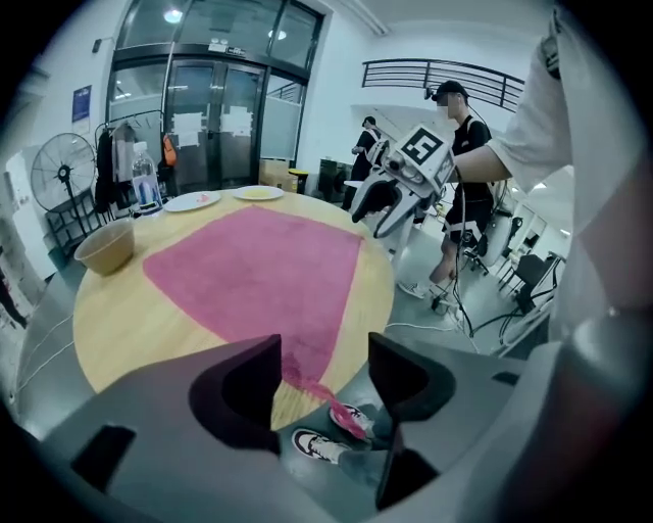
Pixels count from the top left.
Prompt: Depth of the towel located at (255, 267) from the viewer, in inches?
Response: That's 7.4 in.

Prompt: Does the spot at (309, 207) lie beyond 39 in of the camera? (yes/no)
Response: No

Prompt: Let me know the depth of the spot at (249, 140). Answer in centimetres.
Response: Around 227.9 cm.

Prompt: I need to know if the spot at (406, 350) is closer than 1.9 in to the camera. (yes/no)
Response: No

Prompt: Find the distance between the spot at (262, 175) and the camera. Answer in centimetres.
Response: About 257.8 cm.

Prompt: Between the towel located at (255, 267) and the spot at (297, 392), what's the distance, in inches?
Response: 5.8 in

